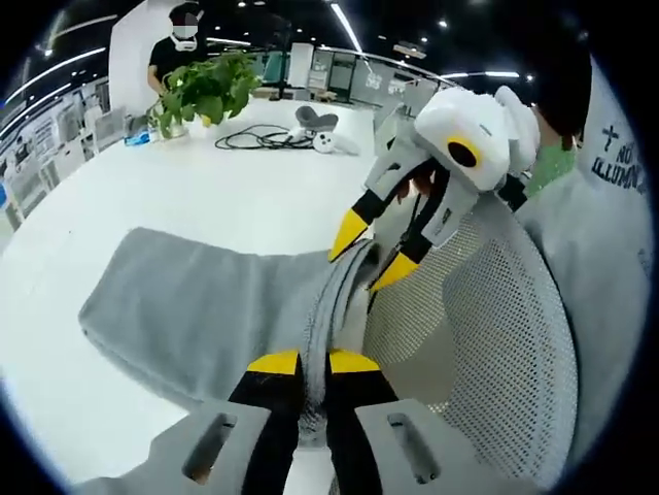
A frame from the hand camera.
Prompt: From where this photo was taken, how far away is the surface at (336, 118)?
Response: 655 millimeters

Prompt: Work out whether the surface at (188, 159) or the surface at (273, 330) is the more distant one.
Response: The surface at (188, 159)

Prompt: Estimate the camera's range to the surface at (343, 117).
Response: 1044 millimeters

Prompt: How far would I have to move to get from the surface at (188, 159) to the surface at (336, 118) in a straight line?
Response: 494 millimeters

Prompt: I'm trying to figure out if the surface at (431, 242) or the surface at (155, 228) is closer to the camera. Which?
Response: The surface at (431, 242)

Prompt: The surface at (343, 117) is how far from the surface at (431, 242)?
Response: 1138 millimeters

